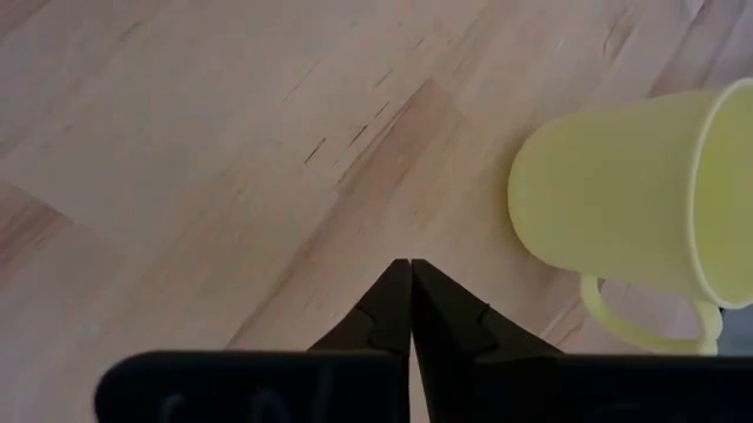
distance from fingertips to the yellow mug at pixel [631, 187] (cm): 9.8
